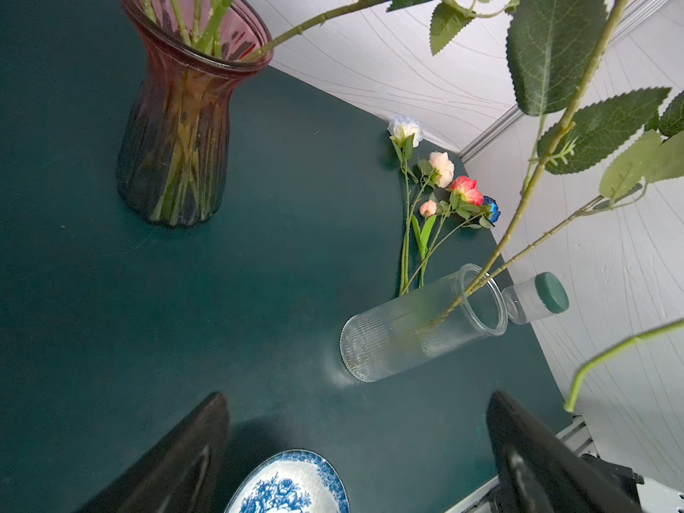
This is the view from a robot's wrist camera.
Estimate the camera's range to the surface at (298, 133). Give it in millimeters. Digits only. 520
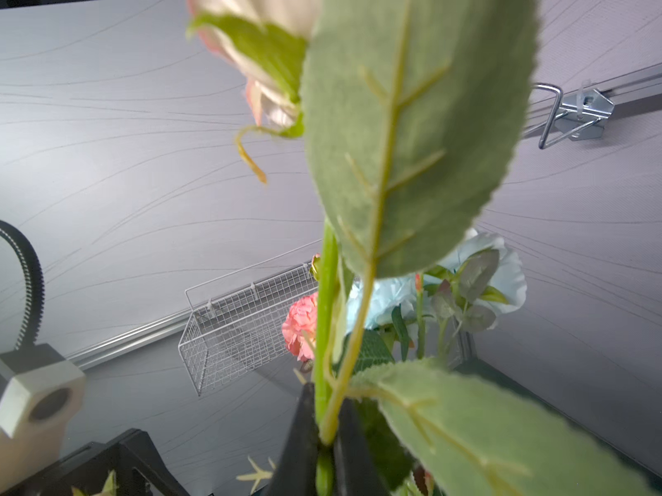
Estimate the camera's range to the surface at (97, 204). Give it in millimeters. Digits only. 473
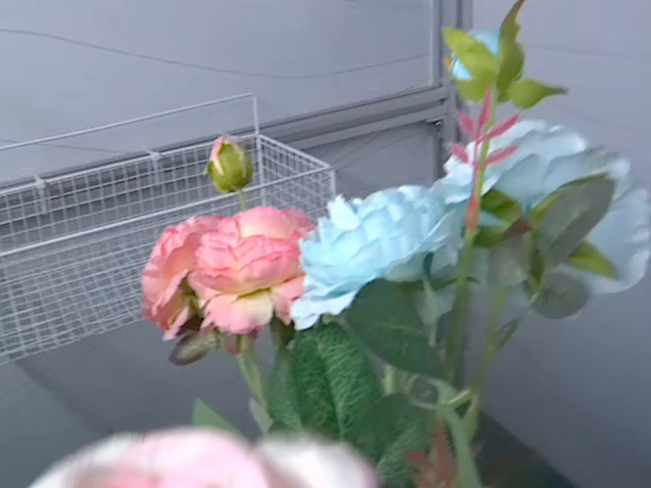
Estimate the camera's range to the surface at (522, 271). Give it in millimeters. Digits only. 270
